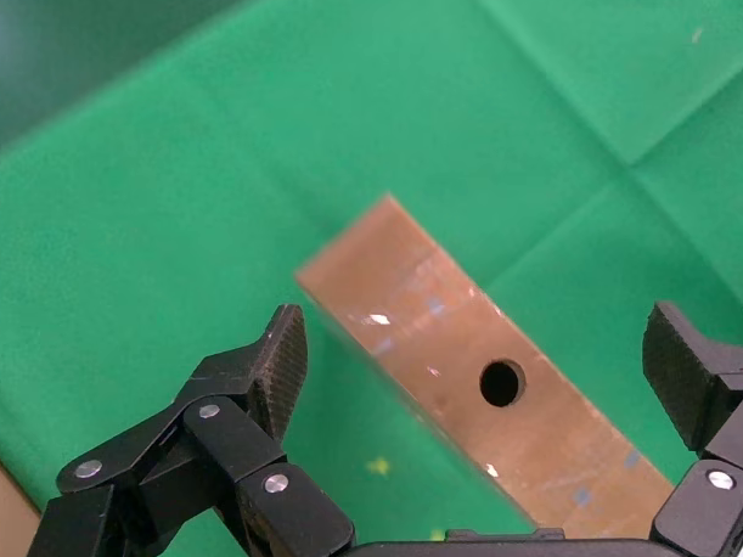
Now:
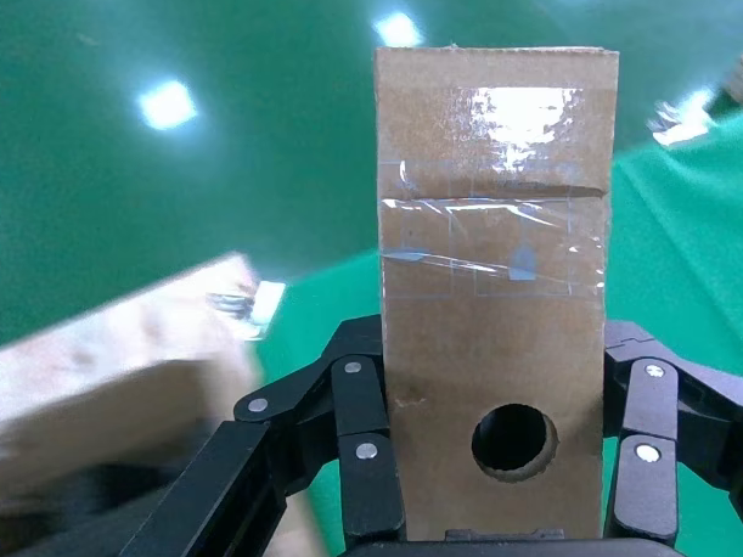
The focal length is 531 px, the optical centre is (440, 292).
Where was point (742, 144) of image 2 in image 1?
out of view
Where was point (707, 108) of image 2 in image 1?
out of view
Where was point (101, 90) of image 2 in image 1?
out of view
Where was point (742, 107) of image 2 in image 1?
out of view
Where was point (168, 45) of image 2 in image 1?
out of view
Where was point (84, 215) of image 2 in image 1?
out of view
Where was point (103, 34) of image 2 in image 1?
out of view
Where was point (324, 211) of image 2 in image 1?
out of view
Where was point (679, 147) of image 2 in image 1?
out of view
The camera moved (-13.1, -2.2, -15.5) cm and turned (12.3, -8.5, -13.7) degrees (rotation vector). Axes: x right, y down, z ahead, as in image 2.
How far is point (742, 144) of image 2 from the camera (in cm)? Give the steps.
Same point in image 1: out of view, so can't triangulate
Depth by eye ≈ 71.3 cm
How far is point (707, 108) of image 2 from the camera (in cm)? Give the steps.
Same point in image 1: out of view, so can't triangulate
Depth by eye ≈ 77.1 cm
